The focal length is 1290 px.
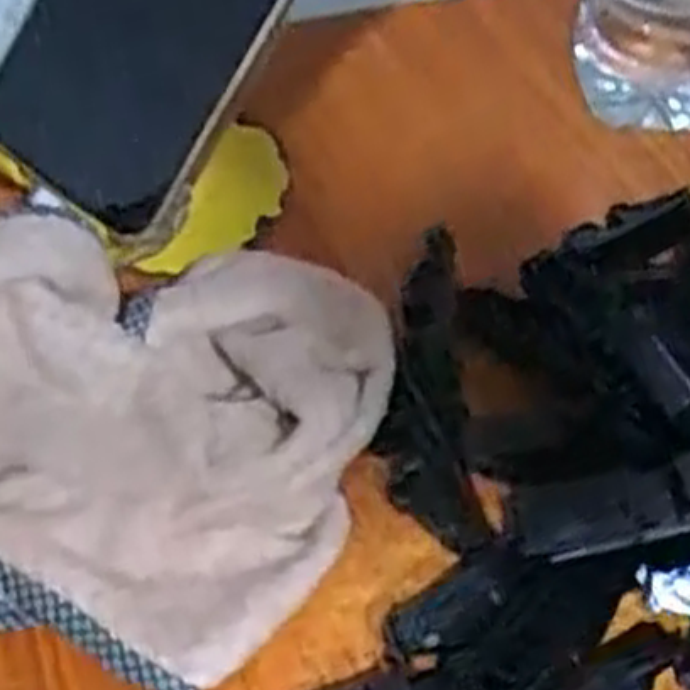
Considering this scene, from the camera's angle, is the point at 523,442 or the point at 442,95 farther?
the point at 442,95

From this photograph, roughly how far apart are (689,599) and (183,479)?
13.3 centimetres

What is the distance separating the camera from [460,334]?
0.422 metres

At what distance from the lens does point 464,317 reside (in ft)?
1.394

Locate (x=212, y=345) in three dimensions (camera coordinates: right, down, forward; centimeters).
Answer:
(-4.2, 0.0, 41.1)

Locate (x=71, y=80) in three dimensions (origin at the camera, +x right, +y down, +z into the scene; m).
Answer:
(-0.093, -0.090, 0.433)

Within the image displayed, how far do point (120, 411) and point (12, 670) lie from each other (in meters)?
0.071

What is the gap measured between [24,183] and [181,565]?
0.140 metres

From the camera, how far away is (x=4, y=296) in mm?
367

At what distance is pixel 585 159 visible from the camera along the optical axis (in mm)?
514

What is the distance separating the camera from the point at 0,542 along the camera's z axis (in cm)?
36.1

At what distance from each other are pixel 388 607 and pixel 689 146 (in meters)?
0.258

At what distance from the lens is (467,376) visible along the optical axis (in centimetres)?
40.9

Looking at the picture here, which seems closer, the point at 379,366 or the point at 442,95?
the point at 379,366

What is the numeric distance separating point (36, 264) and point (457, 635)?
0.156m

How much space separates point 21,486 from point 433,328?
0.138 meters

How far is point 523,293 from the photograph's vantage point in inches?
16.91

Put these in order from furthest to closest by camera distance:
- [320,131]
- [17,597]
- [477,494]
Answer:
1. [320,131]
2. [477,494]
3. [17,597]

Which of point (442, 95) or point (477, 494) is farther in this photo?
point (442, 95)

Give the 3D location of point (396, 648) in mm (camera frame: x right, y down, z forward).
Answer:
(14, 79, 358)

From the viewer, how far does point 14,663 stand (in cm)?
34.8

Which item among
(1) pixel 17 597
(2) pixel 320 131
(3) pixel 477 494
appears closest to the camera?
(1) pixel 17 597

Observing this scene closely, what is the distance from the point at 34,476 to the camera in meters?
0.365
